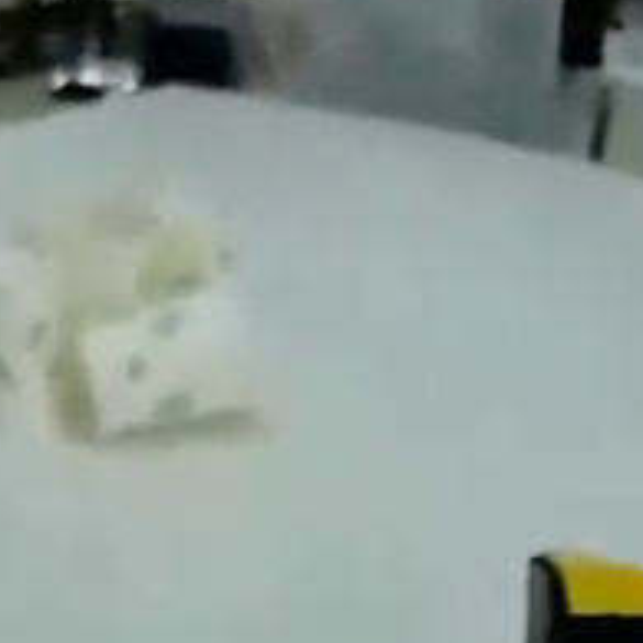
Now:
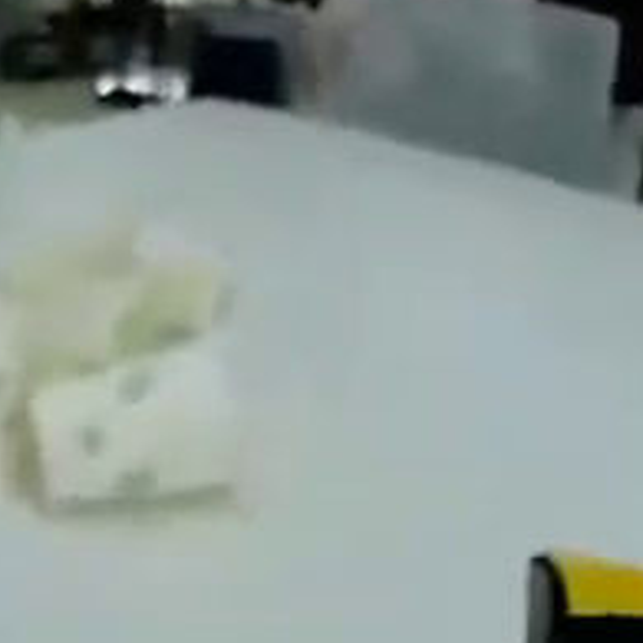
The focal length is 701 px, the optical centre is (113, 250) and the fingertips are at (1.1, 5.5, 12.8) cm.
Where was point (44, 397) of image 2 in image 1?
[88, 337]
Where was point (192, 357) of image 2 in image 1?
[212, 300]
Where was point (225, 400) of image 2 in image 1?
[243, 337]
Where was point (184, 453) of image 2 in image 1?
[213, 381]
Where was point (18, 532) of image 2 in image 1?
[67, 463]
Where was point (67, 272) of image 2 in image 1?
[86, 233]
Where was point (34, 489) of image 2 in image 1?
[83, 422]
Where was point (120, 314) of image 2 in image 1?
[139, 268]
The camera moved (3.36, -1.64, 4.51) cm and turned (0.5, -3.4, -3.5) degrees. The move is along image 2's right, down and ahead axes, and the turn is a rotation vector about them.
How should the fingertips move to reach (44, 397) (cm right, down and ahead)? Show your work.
Match in image 1: (88, 337)
Lens distortion: small
Without the rotation = (88, 337) rotated by (-0.5, 3.4, 3.5) degrees = (124, 343)
Parallax in x = 124 - 44 = 80 px
Pixels from centre = 124 - 113 = 11 px
Depth = (focal length · move right - pixels from centre · move ahead) / parallax = (701 · 3.36 - 11 · 4.51) / 80 = (2355.36 - 49.61) / 80 = 2305.75 / 80 = 28.8 cm
Right of the camera = (x - centre x) · depth / focal length = (44 - 113) · 28.8 / 701 = -2.8 cm
Down from the camera = (y - centre y) · depth / focal length = (397 - 250) · 28.8 / 701 = 6.0 cm
From the fingertips = (right, down, depth) - fingertips = (-2.8, 6.0, 28.8) - (1.1, 5.5, 12.8) = (-3.9, 0.5, 16.0) cm
Is that point where the fingertips would close? no
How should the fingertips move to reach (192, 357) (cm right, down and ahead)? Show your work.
Match in image 1: (212, 300)
Lens distortion: small
Without the rotation = (212, 300) rotated by (-0.5, 3.4, 3.5) degrees = (251, 314)
Parallax in x = 251 - 192 = 59 px
Pixels from centre = 251 - 113 = 138 px
Depth = (focal length · move right - pixels from centre · move ahead) / parallax = (701 · 3.36 - 138 · 4.51) / 59 = (2355.36 - 622.38) / 59 = 1732.98 / 59 = 29.4 cm
Right of the camera = (x - centre x) · depth / focal length = (192 - 113) · 29.4 / 701 = 3.3 cm
Down from the camera = (y - centre y) · depth / focal length = (357 - 250) · 29.4 / 701 = 4.5 cm
From the fingertips = (right, down, depth) - fingertips = (3.3, 4.5, 29.4) - (1.1, 5.5, 12.8) = (2.2, -1.0, 16.6) cm
Is that point where the fingertips would close? no
